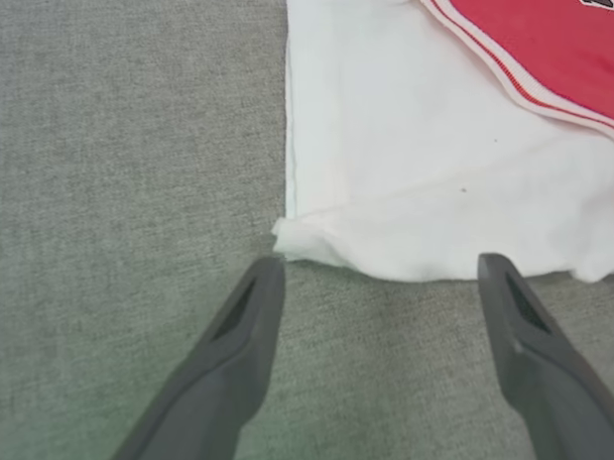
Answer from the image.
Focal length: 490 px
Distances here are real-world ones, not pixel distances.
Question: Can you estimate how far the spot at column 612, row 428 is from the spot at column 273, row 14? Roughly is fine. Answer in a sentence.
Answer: From the spot at column 273, row 14 to the spot at column 612, row 428 it is 20 cm.

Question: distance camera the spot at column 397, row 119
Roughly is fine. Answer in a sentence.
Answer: The spot at column 397, row 119 is at a depth of 17 cm.

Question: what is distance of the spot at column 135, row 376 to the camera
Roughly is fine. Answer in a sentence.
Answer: The distance between the camera and the spot at column 135, row 376 comes out to 14 cm.

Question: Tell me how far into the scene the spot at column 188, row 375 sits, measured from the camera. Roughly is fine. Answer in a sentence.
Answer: The range from the camera to the spot at column 188, row 375 is 8 cm.

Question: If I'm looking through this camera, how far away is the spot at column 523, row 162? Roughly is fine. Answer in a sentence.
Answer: The spot at column 523, row 162 appears at a camera distance of 16 cm.

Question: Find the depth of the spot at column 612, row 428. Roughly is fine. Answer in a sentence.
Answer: Measured from the camera, the spot at column 612, row 428 is 6 cm away.

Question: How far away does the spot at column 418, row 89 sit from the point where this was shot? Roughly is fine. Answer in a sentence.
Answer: The estimated depth of the spot at column 418, row 89 from the camera is 18 cm.

